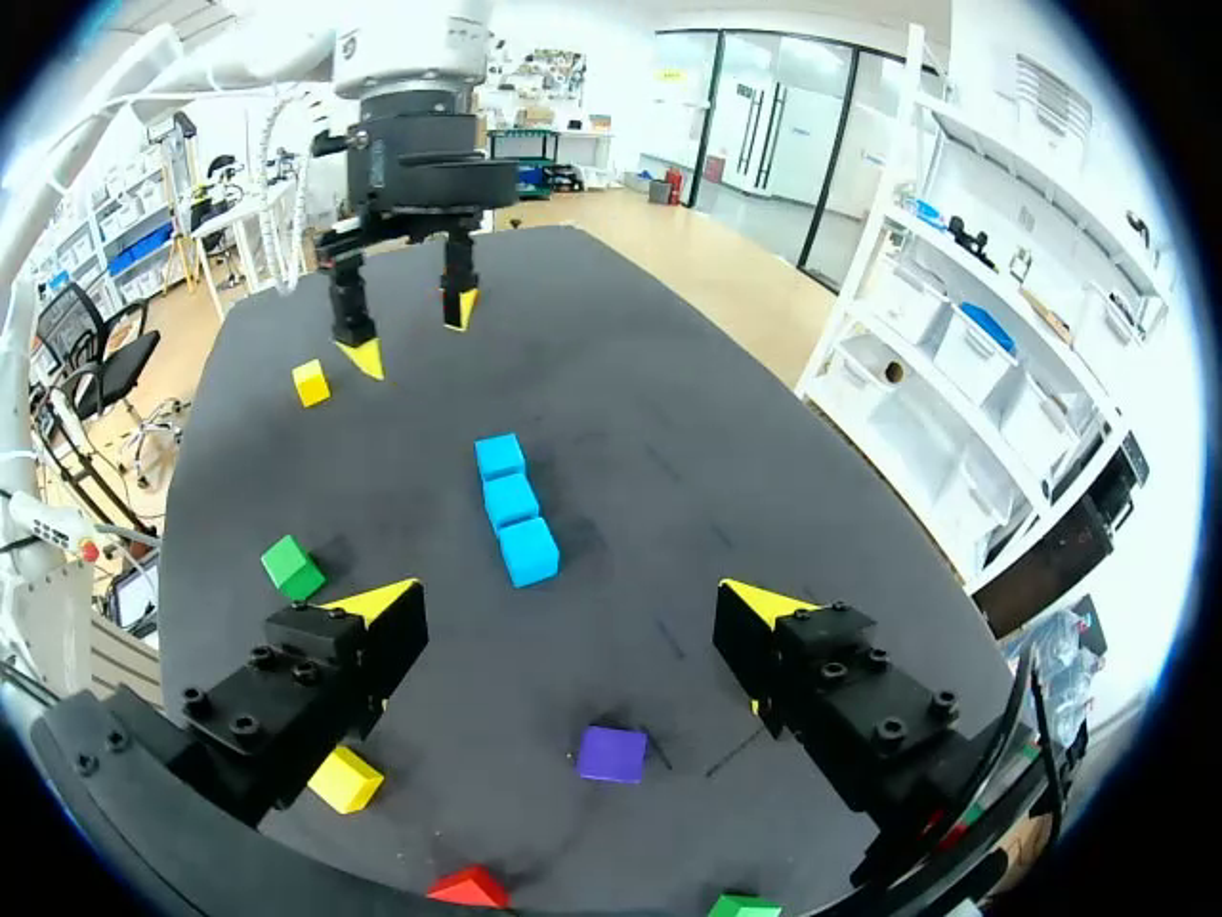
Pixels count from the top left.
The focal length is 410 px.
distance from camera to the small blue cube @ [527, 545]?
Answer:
0.239 metres
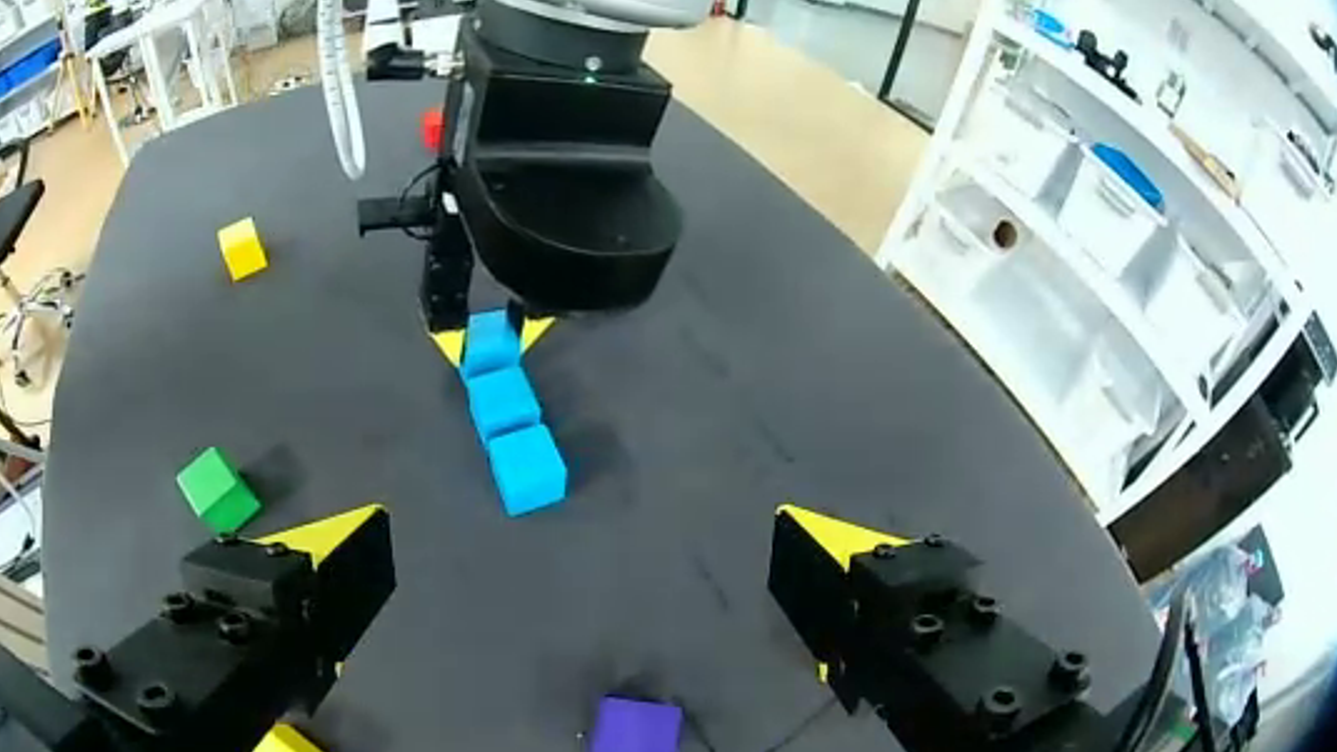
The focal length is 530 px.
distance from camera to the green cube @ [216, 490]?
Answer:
0.201 metres
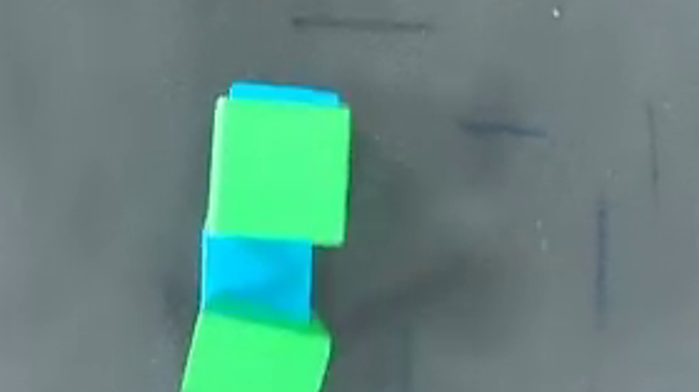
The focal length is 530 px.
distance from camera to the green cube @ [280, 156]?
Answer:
0.111 metres
